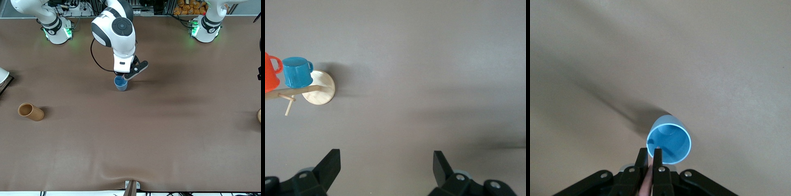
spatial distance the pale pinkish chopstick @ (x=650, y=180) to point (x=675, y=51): 11.2 inches
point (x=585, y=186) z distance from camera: 3.8 inches
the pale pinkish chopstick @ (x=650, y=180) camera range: 4.7 inches
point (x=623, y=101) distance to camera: 14.5 inches
